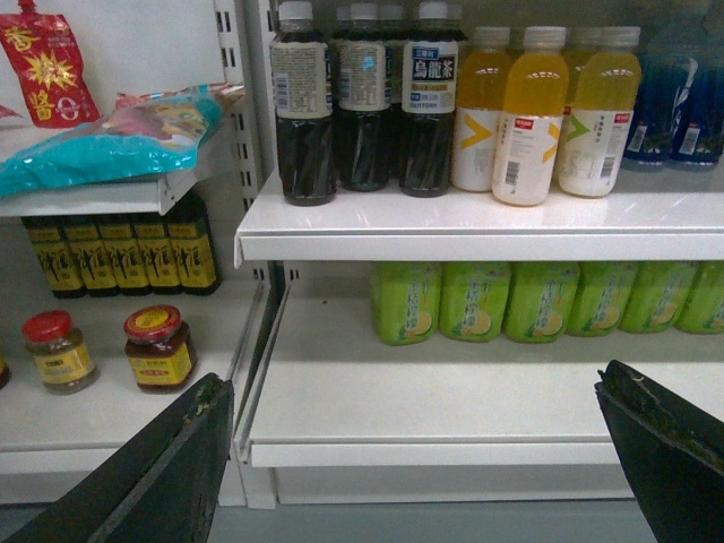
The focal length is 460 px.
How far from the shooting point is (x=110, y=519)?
62 millimetres

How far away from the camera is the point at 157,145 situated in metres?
0.435

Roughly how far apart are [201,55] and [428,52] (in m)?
0.414

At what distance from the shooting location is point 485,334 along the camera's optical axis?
71.6 cm

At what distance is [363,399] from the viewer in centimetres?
63.1

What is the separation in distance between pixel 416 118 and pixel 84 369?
561 mm

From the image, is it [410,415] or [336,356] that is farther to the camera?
[336,356]

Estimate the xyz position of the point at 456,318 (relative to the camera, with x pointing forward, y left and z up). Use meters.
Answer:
(0.707, -0.131, -0.059)

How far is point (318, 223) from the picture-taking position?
0.502 m

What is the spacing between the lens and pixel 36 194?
432mm

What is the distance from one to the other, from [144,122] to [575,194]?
0.502m

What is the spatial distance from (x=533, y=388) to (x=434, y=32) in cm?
47.5

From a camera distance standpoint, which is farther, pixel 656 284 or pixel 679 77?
pixel 656 284

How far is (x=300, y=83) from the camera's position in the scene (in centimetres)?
47.2

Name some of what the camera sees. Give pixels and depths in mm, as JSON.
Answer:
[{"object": "teal packet", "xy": [108, 141], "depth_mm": 426}]

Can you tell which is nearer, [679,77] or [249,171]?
[679,77]

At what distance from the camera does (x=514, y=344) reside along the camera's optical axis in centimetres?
72.1

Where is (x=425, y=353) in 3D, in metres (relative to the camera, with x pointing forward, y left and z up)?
(0.708, -0.083, -0.113)
